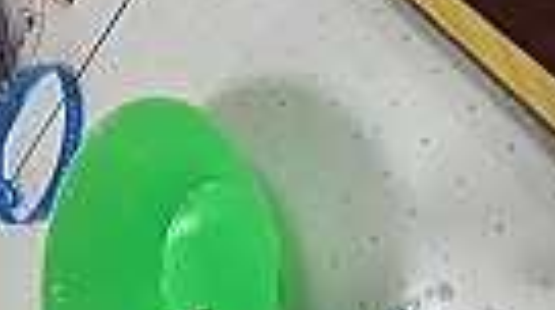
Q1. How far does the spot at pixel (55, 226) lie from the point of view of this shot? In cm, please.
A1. Around 25.6 cm.

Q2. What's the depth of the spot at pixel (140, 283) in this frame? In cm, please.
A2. The spot at pixel (140, 283) sits about 26.8 cm away.

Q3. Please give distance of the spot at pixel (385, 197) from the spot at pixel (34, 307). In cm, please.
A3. About 40.6 cm.

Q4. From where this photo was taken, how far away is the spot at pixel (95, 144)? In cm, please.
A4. I'd estimate 24.1 cm.

